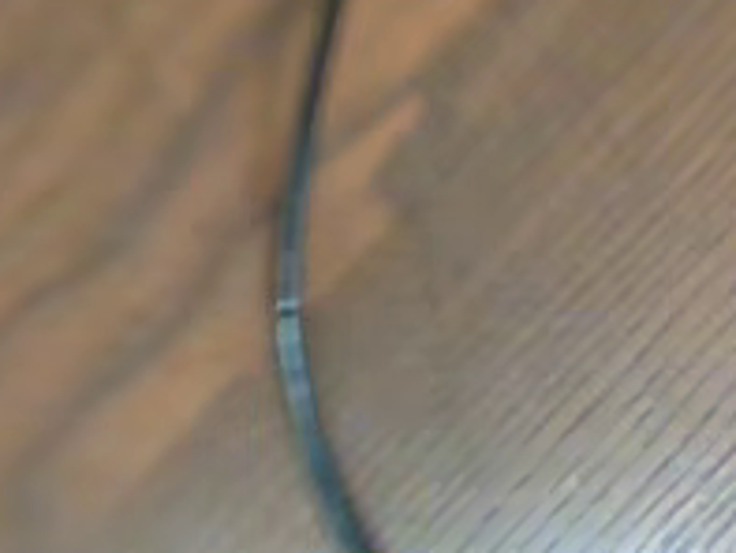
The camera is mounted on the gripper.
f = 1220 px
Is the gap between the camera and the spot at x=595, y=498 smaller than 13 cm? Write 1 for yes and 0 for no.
0
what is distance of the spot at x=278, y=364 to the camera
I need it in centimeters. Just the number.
25.9
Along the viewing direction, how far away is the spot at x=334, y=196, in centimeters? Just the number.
25.4
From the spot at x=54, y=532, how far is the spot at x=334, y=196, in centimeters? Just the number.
9.3
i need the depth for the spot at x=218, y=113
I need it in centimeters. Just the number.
25.4
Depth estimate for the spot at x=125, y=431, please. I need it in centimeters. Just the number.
26.3
